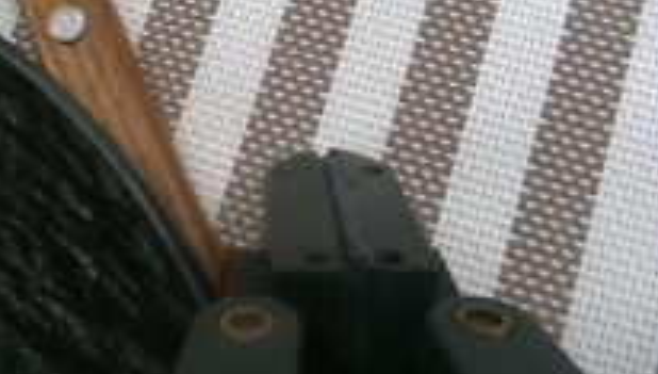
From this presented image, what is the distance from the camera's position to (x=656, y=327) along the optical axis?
4.42 inches

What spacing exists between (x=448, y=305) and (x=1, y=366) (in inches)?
2.47

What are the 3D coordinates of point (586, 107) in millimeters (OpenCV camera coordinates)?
(41, -13, 117)

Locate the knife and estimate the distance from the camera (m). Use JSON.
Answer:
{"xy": [59, 7], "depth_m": 0.107}

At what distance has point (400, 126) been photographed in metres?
0.115

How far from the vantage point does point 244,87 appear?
116 mm

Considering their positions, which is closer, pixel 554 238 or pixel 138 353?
pixel 138 353

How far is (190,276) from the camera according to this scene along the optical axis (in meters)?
0.090

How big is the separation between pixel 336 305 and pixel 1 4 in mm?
85

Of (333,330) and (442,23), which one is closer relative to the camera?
(333,330)

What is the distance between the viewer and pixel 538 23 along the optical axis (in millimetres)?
118

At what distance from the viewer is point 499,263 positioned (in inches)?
4.44

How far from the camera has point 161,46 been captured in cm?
11.6

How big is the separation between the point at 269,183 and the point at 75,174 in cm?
2.7

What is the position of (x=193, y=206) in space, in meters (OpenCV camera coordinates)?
(-0.018, 0.003, 0.092)

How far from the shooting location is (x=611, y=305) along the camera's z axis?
0.112m

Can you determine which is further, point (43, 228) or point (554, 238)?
point (554, 238)
